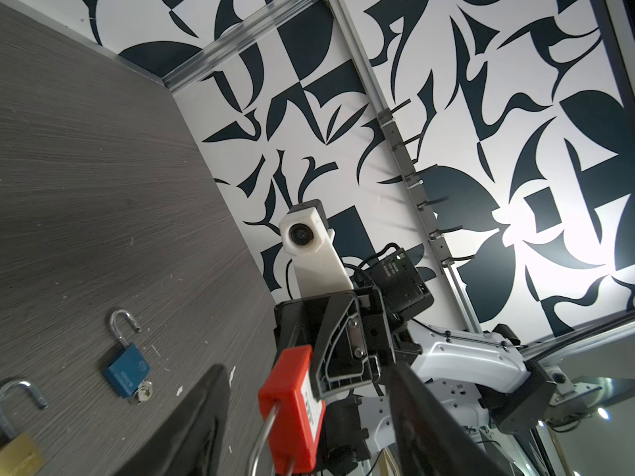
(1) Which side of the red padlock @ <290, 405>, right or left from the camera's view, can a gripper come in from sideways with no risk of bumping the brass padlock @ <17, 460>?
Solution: right
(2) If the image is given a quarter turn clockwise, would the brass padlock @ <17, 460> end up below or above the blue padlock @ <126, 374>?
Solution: above
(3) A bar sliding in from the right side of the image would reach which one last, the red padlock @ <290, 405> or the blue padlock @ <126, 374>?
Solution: the blue padlock
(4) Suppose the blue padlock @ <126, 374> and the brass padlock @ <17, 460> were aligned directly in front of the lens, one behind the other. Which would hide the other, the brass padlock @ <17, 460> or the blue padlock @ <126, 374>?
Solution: the brass padlock
